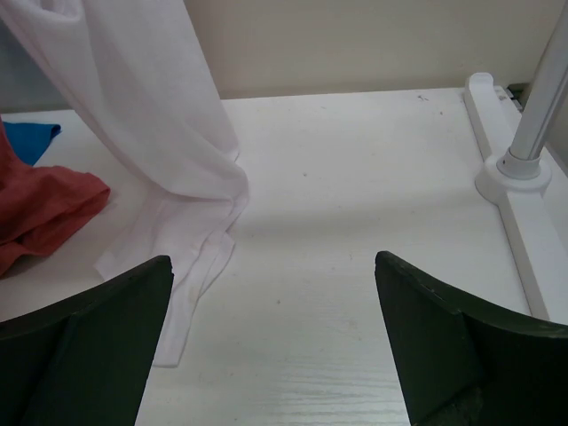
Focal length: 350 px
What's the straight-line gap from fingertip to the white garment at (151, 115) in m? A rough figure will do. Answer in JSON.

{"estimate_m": 0.16}

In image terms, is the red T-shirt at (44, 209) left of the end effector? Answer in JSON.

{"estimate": true}

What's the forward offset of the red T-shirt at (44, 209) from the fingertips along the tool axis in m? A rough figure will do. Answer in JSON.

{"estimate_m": 0.15}

